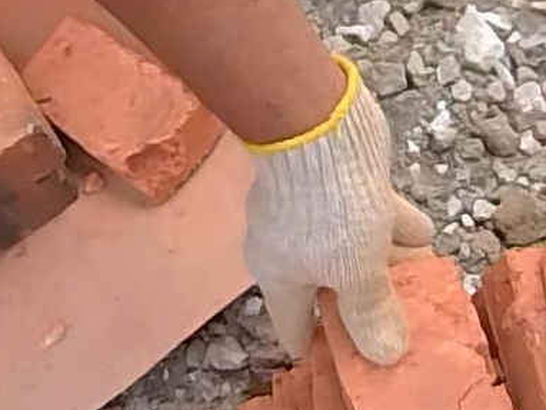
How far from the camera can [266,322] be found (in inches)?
23.98

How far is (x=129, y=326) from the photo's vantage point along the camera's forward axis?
1.953 ft

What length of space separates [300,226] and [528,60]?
44.3 centimetres

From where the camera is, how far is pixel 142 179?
61.8 cm

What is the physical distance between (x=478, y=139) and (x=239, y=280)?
0.833ft

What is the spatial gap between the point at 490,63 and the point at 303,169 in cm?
43.8

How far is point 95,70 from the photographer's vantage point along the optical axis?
0.663 metres

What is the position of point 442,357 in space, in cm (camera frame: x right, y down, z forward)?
(8.7, 7.8, 40.2)

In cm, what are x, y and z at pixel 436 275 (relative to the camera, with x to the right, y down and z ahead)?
(8.9, 3.8, 43.0)

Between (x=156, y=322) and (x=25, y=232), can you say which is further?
(x=25, y=232)

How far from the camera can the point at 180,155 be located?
0.614m

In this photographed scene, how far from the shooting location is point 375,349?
39.6cm

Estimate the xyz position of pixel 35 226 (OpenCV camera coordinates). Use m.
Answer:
(-0.179, 0.018, 0.650)

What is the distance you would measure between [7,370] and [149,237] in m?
0.137

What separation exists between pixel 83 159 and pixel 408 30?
318 millimetres

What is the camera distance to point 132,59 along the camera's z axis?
651 millimetres

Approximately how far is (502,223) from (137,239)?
0.284m

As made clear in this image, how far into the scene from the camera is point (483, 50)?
72.9 cm

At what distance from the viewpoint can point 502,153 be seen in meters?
0.678
